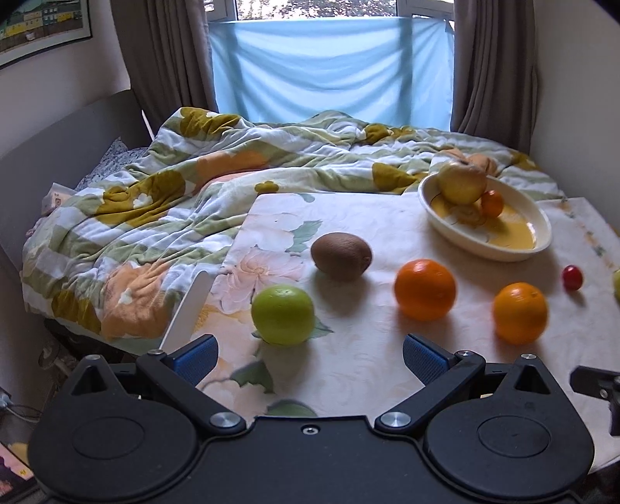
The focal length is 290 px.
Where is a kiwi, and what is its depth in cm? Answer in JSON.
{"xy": [341, 256], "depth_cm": 26.6}
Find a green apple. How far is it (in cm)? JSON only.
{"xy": [283, 314], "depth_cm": 21.6}
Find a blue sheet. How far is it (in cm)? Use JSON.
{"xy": [329, 65], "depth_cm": 121.6}
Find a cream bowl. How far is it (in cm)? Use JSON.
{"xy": [543, 228], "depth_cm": 29.4}
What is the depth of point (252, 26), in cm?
107.7
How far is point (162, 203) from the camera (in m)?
0.823
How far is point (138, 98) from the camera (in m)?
1.175
